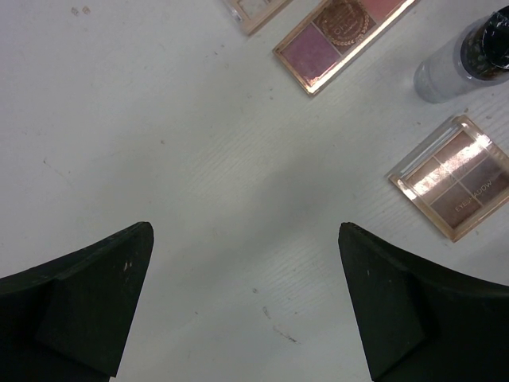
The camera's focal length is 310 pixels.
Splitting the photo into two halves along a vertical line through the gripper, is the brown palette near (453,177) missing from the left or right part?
Left
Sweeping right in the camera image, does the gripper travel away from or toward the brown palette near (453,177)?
Toward
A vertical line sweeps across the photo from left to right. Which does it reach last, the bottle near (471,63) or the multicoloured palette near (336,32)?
The bottle
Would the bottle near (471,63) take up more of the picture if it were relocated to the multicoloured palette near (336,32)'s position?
No
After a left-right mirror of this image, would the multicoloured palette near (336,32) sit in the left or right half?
Left
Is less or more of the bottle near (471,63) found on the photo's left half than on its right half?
Less
